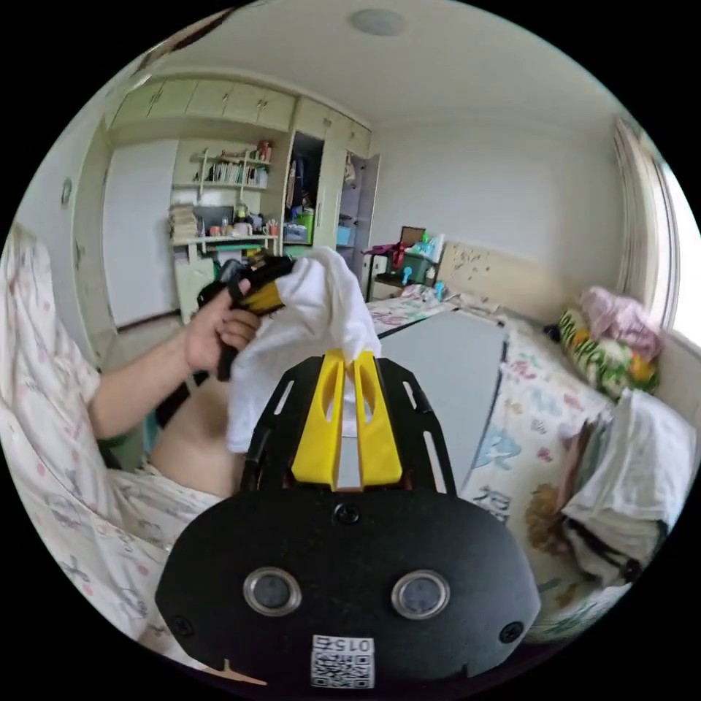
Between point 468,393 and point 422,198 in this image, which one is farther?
point 422,198

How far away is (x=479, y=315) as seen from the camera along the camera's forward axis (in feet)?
5.414

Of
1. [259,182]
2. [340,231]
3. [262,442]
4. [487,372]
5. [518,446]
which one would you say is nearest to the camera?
[262,442]

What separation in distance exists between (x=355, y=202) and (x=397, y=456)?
4.030 meters

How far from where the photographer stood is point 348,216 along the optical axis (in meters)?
3.097

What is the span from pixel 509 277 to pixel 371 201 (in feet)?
7.952

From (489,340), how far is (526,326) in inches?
46.22

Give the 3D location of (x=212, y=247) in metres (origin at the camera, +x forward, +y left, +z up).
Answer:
(1.983, 1.667, 1.323)

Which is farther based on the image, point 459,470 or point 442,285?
point 442,285

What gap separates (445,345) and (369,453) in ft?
3.081

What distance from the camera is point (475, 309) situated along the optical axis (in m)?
1.906

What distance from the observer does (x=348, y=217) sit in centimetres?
311.1

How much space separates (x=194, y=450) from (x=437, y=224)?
3.236 metres

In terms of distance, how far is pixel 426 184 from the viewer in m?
2.192

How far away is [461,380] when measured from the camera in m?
0.630

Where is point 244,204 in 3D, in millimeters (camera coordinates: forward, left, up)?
(2245, 1488, 2166)

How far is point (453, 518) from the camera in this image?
40mm

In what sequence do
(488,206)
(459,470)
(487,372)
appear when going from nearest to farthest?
(459,470) → (487,372) → (488,206)

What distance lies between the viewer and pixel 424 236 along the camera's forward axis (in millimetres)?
2350

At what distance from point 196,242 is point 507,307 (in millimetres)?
3781

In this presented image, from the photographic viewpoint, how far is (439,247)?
2.365m

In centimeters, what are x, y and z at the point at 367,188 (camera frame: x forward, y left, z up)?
(277.1, -32.2, 281.1)

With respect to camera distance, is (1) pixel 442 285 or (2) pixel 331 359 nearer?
(2) pixel 331 359
